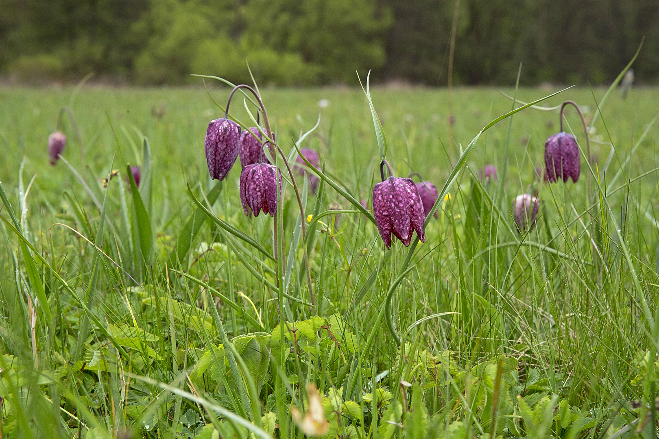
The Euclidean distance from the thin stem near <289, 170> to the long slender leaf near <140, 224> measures 15.4 centimetres.
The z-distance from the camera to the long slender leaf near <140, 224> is 46.6 centimetres.
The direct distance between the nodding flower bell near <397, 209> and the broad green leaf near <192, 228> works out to 16.1 centimetres.
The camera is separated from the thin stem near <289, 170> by 36.4 centimetres.
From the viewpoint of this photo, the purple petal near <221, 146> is 39.0 centimetres away.
